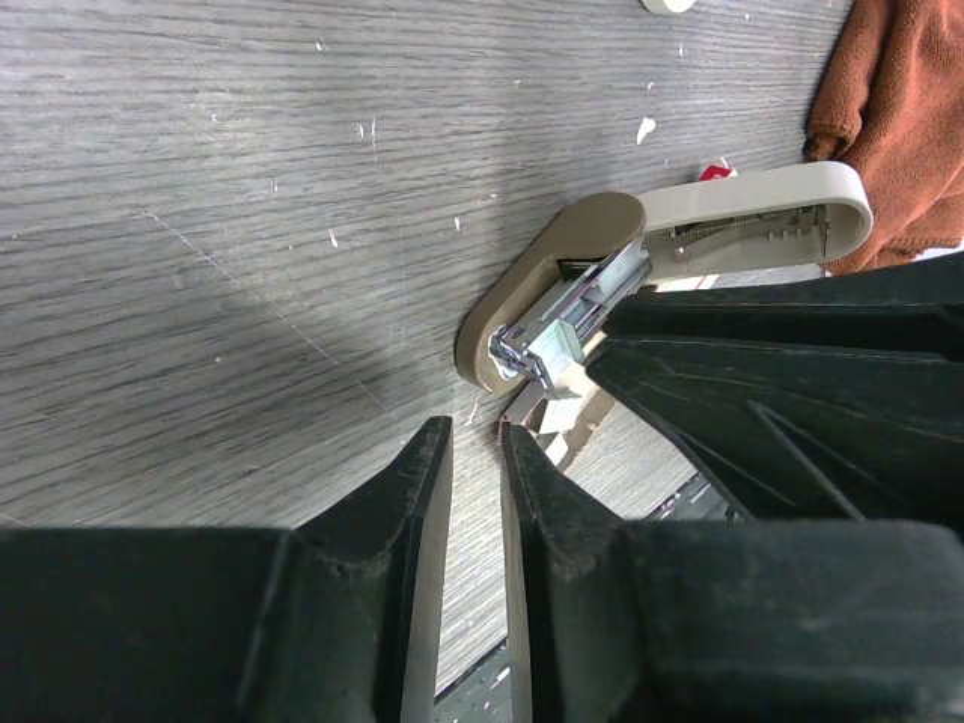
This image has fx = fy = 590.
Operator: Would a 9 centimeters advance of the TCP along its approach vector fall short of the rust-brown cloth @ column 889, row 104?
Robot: Yes.
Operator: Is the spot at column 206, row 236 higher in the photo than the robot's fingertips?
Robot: Yes.
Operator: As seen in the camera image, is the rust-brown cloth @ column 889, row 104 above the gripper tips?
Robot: Yes.
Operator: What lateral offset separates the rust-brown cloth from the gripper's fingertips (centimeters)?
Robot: Right by 18.9 centimeters.
